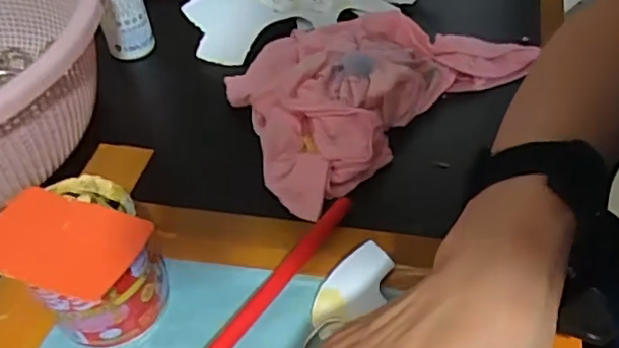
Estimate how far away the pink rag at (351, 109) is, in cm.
44.0
